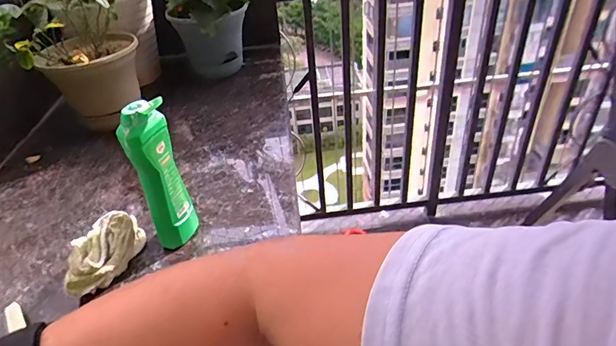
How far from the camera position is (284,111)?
890mm

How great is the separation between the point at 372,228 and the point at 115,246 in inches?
52.46

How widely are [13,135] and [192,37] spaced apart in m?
0.428

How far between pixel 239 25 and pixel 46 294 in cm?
75.8

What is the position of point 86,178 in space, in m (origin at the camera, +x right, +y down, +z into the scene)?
(-0.397, 0.009, 0.743)

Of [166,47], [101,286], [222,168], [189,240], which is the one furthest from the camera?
[166,47]

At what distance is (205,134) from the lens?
83.3 centimetres

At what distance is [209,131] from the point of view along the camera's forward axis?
0.844 m

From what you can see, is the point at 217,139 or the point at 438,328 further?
the point at 217,139

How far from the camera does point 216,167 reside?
2.395 feet

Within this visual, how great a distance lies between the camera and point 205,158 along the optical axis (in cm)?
75.8

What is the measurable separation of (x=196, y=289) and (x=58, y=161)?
2.354 feet

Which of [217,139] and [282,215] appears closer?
[282,215]

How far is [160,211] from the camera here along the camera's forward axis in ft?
1.770

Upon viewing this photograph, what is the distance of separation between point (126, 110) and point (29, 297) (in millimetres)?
282

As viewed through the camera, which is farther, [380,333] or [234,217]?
[234,217]

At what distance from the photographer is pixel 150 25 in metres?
1.038

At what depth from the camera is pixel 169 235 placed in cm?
56.2

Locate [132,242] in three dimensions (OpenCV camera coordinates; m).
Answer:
(-0.234, 0.093, 0.553)

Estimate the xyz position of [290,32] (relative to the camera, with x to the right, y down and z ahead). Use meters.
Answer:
(-0.055, -0.443, 1.305)

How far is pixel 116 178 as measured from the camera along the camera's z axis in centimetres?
72.5

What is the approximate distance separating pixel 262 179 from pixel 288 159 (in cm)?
7.1

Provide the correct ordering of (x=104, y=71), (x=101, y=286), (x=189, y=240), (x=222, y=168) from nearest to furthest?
1. (x=101, y=286)
2. (x=189, y=240)
3. (x=222, y=168)
4. (x=104, y=71)
